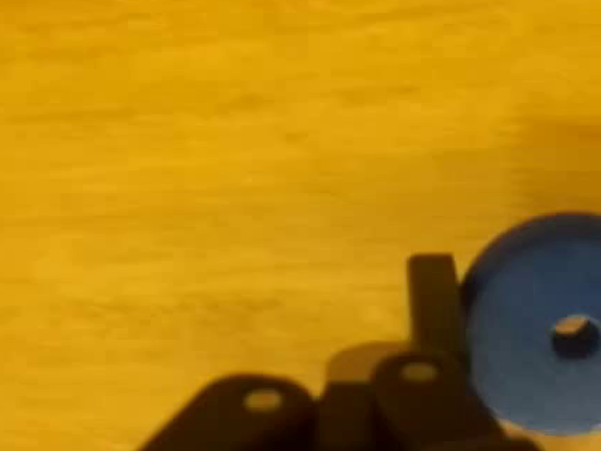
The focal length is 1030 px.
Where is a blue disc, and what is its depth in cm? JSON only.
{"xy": [570, 291], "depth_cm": 15.9}
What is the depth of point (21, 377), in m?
0.292
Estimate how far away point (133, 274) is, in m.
0.276
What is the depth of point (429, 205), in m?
0.261
